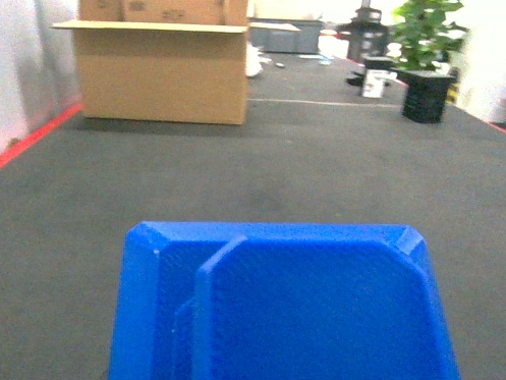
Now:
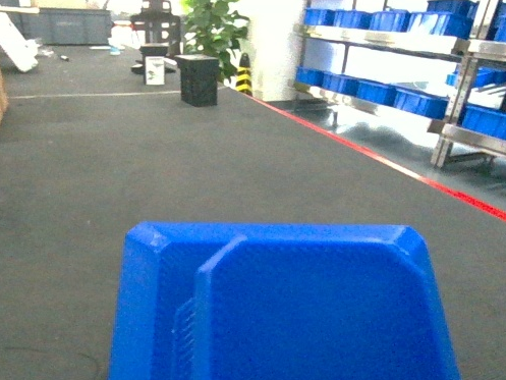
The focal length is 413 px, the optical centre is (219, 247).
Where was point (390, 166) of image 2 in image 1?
out of view
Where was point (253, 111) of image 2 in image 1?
[482, 132]
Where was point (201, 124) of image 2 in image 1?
[427, 141]
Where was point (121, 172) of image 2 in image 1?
[358, 177]
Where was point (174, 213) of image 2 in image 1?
[416, 221]
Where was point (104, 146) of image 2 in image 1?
[336, 151]
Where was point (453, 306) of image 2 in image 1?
out of view
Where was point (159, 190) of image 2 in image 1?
[397, 198]
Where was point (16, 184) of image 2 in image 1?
[270, 175]
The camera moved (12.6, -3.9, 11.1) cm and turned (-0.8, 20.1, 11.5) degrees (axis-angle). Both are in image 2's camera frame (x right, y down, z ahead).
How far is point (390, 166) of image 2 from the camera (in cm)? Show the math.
In image 1: out of view, so can't triangulate
Estimated depth ≈ 84.4 cm
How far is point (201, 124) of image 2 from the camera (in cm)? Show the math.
In image 1: (427, 141)
Lens distortion: small
Corrected for the turn = (427, 141) rotated by (0.8, -20.1, -11.5) degrees = (246, 123)
Shift in x = 246 - 201 = 45 px
Pixels from centre = 246 - 219 = 27 px
Depth = (focal length * move right - pixels from centre * move ahead) / shift = (413 * 12.6 - 27 * 11.1) / 45 = (5203.8 - 299.7) / 45 = 4904.1 / 45 = 109.0 cm
